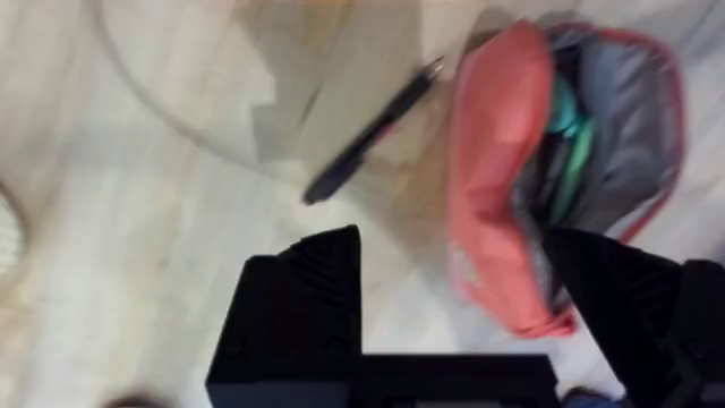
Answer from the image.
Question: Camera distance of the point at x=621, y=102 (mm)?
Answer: About 246 millimeters

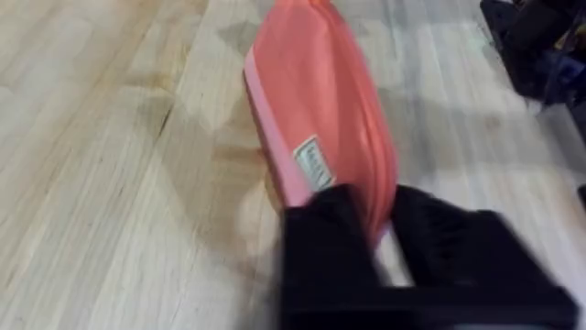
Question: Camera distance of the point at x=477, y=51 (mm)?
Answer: About 442 millimeters

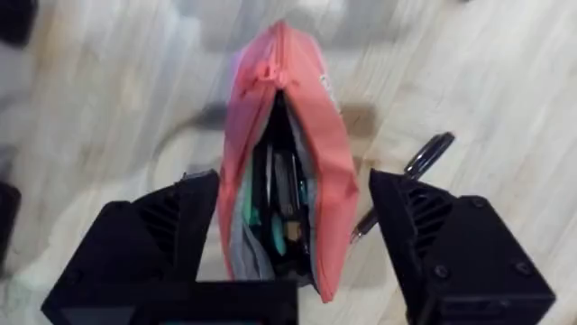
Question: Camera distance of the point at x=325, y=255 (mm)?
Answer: About 258 millimeters

